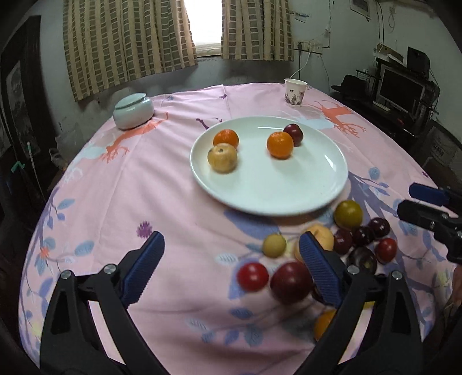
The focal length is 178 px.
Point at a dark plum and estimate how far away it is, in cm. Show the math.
Position in the image: (294, 134)
Edges: (287, 124), (301, 141)
Size in the image = √((301 − 287)² + (141 − 124)²) = 22 px
True size ≈ 4.0 cm
Distance = focal length × true size / size in the image = 178 × 4.0 / 22 = 32.4 cm
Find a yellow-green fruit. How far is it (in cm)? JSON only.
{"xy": [349, 214], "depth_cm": 17.8}
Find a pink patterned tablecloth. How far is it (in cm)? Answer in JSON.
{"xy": [144, 187], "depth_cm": 26.8}
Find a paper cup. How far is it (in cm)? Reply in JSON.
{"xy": [296, 92], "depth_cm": 45.3}
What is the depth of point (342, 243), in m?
0.16
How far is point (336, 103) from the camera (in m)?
0.50
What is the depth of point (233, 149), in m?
0.27
